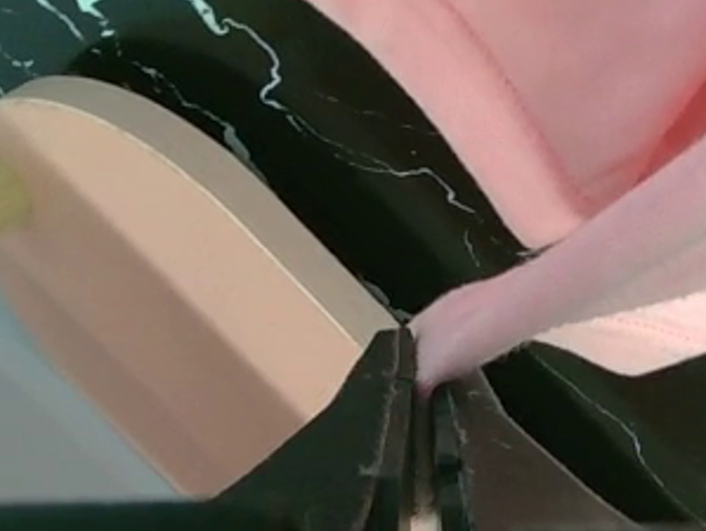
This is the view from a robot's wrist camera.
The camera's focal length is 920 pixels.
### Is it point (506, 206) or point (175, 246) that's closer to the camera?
point (506, 206)

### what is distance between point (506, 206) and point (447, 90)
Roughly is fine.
about 3 centimeters

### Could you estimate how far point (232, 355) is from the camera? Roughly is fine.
about 30 centimeters

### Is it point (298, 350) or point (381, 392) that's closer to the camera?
point (381, 392)

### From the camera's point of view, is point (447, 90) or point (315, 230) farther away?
point (315, 230)

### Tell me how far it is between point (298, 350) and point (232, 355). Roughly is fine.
about 3 centimeters

